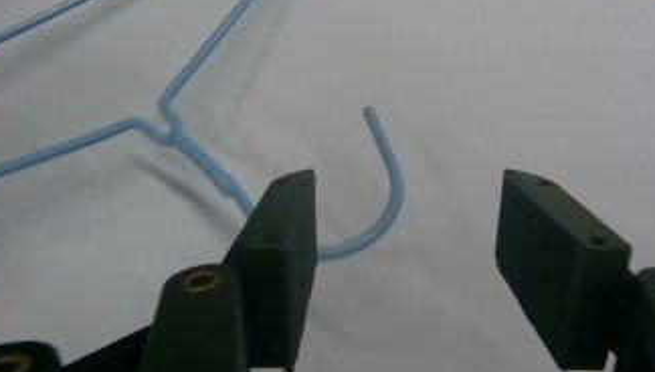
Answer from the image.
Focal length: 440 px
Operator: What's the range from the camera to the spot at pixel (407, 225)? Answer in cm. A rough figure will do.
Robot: 17 centimetres
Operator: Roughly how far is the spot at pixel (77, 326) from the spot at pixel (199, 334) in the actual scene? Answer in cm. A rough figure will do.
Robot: 13 centimetres
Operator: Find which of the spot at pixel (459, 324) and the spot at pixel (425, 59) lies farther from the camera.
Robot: the spot at pixel (425, 59)
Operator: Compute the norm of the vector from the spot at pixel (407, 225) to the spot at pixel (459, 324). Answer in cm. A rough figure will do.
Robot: 4 centimetres
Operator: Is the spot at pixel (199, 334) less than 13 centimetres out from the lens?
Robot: yes
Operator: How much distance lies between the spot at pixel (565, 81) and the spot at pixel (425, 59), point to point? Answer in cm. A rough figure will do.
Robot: 7 centimetres
